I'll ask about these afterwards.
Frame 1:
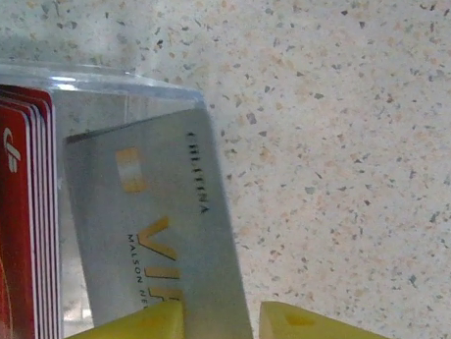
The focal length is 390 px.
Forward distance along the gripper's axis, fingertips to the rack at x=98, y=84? 7.3cm
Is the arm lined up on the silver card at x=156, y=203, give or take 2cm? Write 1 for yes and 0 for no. 0
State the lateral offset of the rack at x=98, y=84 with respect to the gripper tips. 4.5cm to the left
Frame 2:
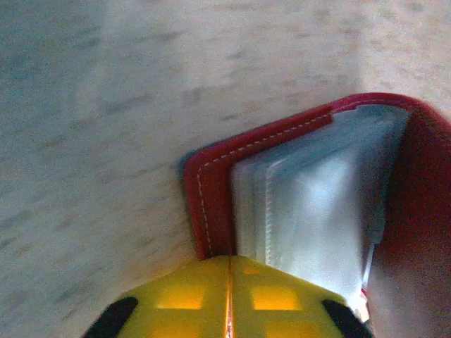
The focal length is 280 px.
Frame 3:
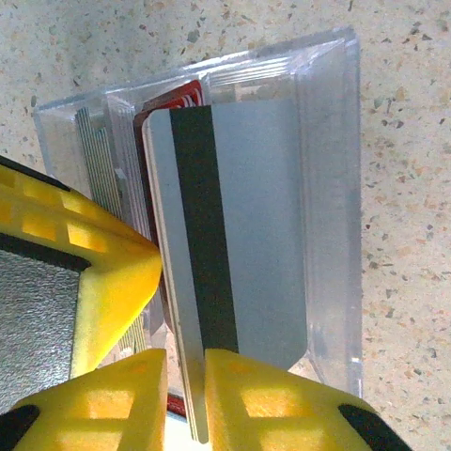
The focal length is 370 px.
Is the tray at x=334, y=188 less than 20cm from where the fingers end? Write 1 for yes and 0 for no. 1
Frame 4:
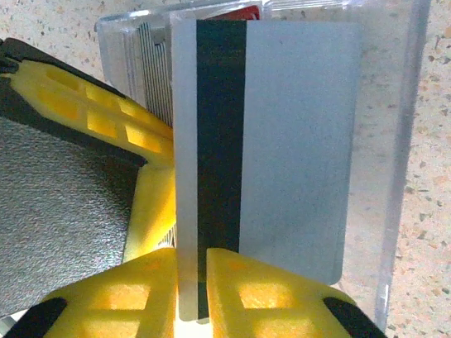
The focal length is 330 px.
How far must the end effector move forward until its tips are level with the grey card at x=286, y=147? 1.2cm
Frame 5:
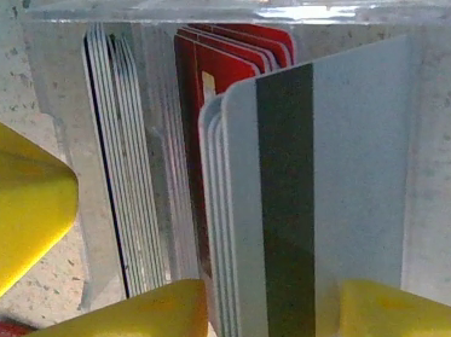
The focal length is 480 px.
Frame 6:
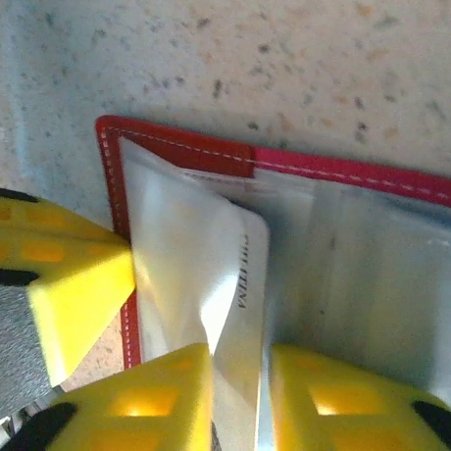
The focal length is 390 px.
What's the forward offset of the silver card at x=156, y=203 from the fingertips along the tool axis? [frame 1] 1.2cm
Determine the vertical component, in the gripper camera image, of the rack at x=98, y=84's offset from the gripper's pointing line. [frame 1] 4.0cm up
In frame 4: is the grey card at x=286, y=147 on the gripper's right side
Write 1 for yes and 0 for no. 1
